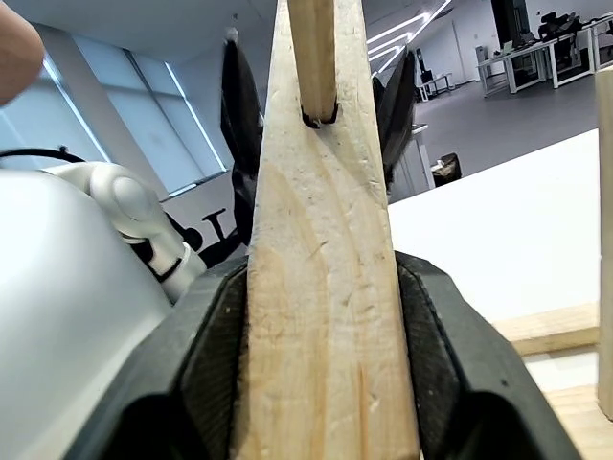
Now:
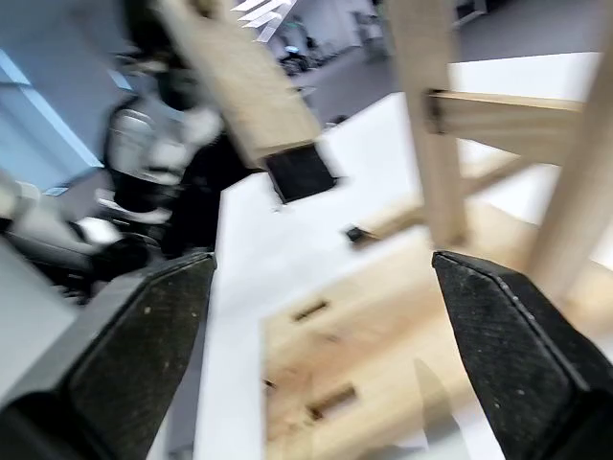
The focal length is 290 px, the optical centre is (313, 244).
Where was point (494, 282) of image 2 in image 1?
on the gripper
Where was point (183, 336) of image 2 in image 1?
on the gripper
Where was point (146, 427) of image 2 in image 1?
on the gripper
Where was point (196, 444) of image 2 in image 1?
out of view
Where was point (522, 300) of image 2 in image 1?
on the gripper
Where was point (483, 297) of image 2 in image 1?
on the gripper
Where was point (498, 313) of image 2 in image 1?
on the gripper
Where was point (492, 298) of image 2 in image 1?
on the gripper
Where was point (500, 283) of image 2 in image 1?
on the gripper
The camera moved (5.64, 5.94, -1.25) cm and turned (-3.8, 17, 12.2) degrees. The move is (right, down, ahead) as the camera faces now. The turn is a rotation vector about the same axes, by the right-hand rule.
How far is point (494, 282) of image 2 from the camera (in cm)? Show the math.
Match in image 1: it moves with the camera, so can't triangulate
Estimated depth: about 6.7 cm
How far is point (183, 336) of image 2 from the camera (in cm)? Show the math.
Match in image 1: it moves with the camera, so can't triangulate
Estimated depth: about 7.6 cm
